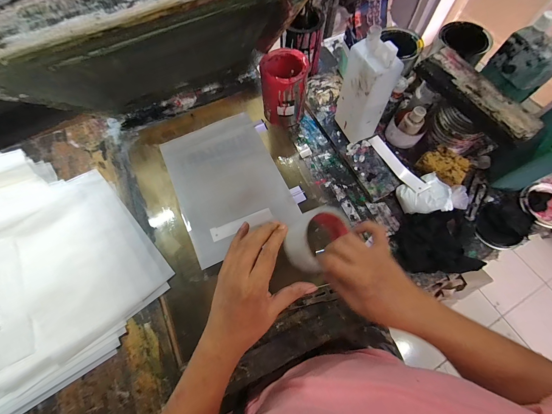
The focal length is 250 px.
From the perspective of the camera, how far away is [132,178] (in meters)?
0.626

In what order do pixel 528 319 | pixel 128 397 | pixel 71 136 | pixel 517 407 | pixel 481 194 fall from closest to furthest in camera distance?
pixel 517 407, pixel 128 397, pixel 481 194, pixel 71 136, pixel 528 319

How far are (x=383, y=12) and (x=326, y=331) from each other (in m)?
0.720

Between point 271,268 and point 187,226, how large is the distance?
33.8cm

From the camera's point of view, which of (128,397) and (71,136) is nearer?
(128,397)

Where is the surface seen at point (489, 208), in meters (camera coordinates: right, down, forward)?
(0.470, 0.003, 0.566)

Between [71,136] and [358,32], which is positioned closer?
[358,32]

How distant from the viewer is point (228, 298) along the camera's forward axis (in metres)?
0.294

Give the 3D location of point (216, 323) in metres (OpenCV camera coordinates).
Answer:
(-0.071, 0.140, 0.302)

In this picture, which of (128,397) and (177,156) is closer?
(128,397)

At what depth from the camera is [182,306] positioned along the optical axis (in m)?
0.506

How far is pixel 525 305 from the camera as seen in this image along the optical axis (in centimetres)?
127.7

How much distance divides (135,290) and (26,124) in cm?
146.9

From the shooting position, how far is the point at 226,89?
0.731 meters

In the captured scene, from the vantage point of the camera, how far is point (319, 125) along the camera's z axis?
659mm

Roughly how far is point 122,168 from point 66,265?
0.824 ft

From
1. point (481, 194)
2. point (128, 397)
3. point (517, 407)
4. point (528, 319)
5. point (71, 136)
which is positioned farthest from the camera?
point (528, 319)

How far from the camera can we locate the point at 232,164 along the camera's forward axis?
25.11 inches

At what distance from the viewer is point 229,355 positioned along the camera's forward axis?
293 mm

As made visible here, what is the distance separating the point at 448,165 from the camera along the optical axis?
565 millimetres

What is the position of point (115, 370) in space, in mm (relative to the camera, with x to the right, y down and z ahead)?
(-298, 302, 462)

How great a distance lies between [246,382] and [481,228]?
22.51 inches

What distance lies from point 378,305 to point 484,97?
1.531ft
